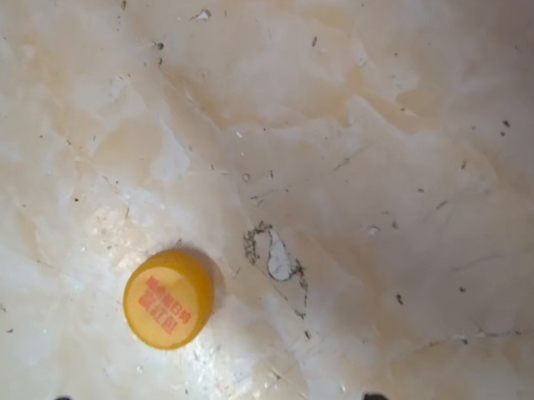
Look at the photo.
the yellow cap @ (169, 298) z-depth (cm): 14
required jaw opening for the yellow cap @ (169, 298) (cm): 3
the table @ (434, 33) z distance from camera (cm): 14
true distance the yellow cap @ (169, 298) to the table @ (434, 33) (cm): 12
